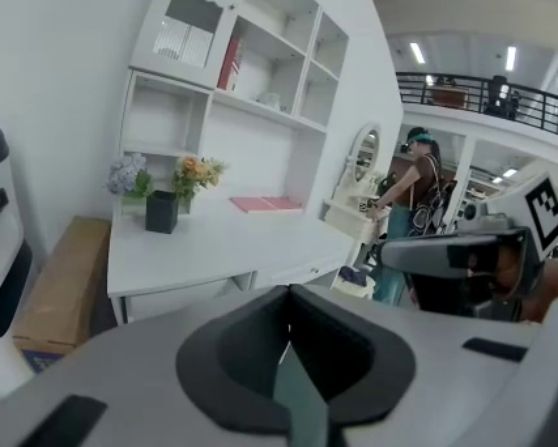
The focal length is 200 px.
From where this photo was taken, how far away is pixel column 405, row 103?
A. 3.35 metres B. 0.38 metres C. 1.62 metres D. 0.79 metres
A
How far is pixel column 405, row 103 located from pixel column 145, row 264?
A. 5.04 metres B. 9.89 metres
A
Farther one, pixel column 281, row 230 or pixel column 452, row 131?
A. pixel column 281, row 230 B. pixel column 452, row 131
B
